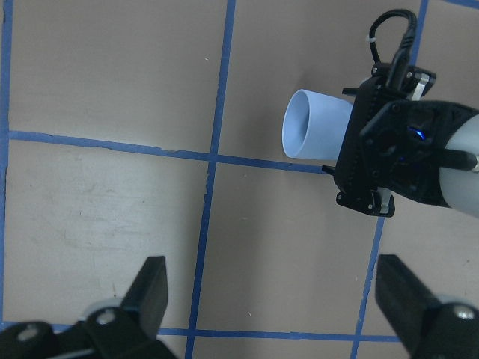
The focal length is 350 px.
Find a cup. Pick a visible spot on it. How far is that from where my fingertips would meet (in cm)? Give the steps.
Where the fingertips would meet: at (270, 263), depth ≈ 15.9 cm
Cup: at (313, 123), depth ≈ 36.6 cm
Ahead = object depth - fingertip depth = 36.6 - 15.9 = 20.7 cm
Right of the fingertips ≈ 6.0 cm
Down from the fingertips ≈ -9.6 cm
Distance = √(ahead² + right² + down²) = √(20.7² + 6.0² + (-9.6)²) = 23.6 cm
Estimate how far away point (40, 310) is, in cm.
43.5
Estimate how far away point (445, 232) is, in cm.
49.9
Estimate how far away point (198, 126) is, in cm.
42.4
